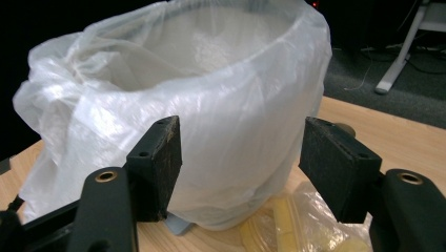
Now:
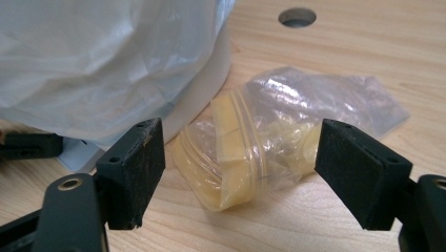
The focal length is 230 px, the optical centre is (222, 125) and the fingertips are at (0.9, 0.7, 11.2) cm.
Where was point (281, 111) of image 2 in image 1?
[322, 224]
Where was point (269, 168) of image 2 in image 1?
out of view
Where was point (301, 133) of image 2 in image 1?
[335, 245]
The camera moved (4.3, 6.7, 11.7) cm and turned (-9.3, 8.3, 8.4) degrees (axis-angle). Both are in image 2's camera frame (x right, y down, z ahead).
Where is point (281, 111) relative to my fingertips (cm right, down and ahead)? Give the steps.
In image 1: (322, 224)
Lens distortion: small
Corrected for the turn = (322, 224) rotated by (9.3, -8.3, -8.4) degrees = (290, 167)
Parallax in y = 167 − 111 = 56 px
Pixels from centre = 167 − 125 = 42 px
Depth = (focal length × move down − pixels from centre × move ahead) ÷ parallax = (230 × 6.7 − 42 × 11.7) ÷ 56 = (1541 − 491.4) ÷ 56 = 1049.6 ÷ 56 = 18.7 cm
Right of the camera = (x − centre x) × depth ÷ focal length = (281 − 222) × 18.7 ÷ 230 = 4.8 cm
Down from the camera = (y − centre y) × depth ÷ focal length = (111 − 125) × 18.7 ÷ 230 = -1.1 cm
Offset = (right, down, depth) − fingertips = (4.8, -1.1, 18.7) − (0.9, 0.7, 11.2) = (3.9, -1.8, 7.5) cm
Between the fingers? no
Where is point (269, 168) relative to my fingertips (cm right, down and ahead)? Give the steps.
In image 1: out of view, so can't triangulate
Depth by eye ≈ 16.0 cm
Right of the camera = (x − centre x) × depth ÷ focal length = (269 − 222) × 16.0 ÷ 230 = 3.3 cm
Down from the camera = (y − centre y) × depth ÷ focal length = (168 − 125) × 16.0 ÷ 230 = 3.0 cm
Offset = (right, down, depth) − fingertips = (3.3, 3.0, 16.0) − (0.9, 0.7, 11.2) = (2.4, 2.3, 4.8) cm
Between the fingers? no
